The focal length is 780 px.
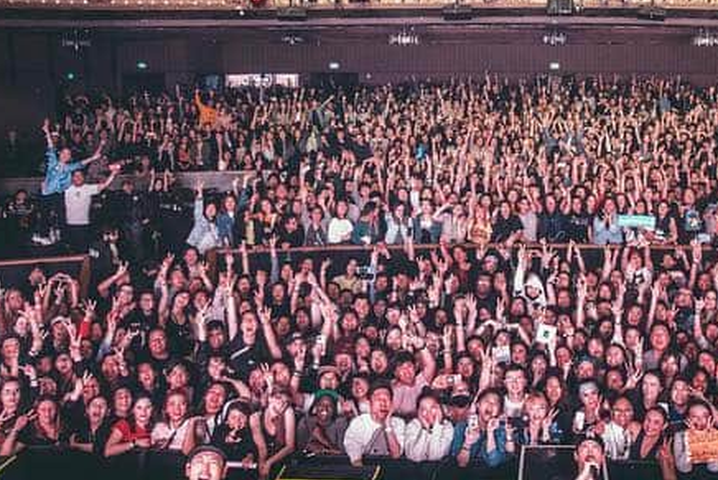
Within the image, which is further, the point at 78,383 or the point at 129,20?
the point at 129,20

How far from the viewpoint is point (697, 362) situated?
600 cm

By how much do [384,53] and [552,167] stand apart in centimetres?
917

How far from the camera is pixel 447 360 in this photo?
7.46 metres

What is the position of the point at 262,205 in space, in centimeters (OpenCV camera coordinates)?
(-114, -49, 1083)

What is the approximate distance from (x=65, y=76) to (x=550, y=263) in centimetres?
1392

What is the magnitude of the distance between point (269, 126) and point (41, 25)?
4.41m

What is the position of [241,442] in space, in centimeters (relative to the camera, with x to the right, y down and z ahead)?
(-81, 153, 651)

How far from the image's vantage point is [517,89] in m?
17.5

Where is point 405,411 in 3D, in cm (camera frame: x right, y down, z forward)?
(46, 143, 680)

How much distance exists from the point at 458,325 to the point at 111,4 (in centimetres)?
1097

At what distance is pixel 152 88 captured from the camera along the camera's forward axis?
21016mm

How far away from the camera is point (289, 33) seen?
1748 centimetres

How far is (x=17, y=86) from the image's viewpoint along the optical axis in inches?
713

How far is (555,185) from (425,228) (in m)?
2.07

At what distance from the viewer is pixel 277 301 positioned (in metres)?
9.01

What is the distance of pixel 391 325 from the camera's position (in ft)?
26.8

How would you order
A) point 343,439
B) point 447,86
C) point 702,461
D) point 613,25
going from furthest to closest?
point 447,86 > point 613,25 > point 343,439 > point 702,461

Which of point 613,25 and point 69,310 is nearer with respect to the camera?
point 69,310

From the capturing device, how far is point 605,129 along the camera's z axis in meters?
13.6

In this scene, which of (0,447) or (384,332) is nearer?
(0,447)

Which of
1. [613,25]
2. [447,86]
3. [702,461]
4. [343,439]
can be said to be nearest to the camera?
[702,461]

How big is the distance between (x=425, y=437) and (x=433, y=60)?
15079mm
